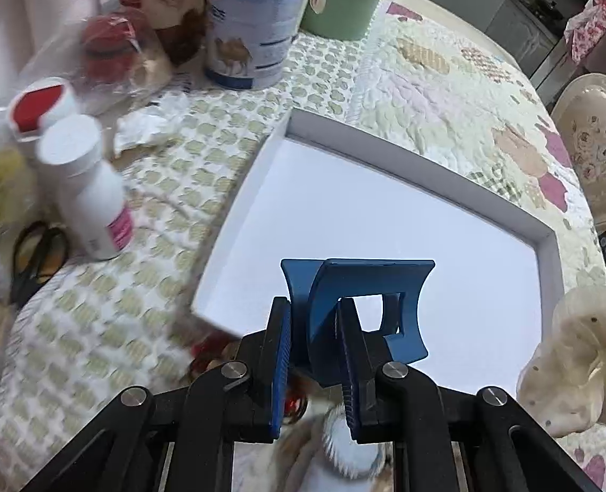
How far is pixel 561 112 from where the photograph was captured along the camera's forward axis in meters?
0.74

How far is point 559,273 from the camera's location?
28.8 cm

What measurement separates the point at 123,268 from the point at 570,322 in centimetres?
31.6

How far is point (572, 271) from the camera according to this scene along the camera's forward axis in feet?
1.12

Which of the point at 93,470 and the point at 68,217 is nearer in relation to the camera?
the point at 93,470

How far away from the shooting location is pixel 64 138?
0.14 m

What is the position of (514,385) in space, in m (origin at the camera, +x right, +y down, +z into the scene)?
(0.202, 0.137, 0.248)

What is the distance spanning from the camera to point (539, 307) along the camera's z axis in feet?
0.97

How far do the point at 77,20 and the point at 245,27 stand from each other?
17.2cm

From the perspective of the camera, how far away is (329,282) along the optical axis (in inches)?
4.83

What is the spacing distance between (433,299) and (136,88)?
1.112 feet

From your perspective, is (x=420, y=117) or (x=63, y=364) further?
(x=420, y=117)

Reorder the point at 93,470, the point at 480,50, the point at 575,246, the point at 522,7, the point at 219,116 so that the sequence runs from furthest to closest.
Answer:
1. the point at 522,7
2. the point at 480,50
3. the point at 575,246
4. the point at 219,116
5. the point at 93,470

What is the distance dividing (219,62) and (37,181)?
22.3 cm

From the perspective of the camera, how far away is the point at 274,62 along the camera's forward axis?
0.32 meters

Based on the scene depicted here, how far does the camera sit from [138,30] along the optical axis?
0.804 feet

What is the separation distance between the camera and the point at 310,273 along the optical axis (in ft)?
0.44

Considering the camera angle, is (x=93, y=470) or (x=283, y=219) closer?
(x=93, y=470)

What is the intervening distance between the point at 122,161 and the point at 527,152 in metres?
0.57

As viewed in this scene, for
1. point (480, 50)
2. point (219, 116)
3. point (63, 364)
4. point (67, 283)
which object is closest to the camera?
point (63, 364)

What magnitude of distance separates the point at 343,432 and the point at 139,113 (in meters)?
0.30

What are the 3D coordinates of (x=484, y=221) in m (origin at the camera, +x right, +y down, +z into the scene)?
(0.204, -0.026, 0.328)

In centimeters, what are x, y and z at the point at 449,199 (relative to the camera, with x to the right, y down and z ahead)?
(15.9, -4.9, 32.9)
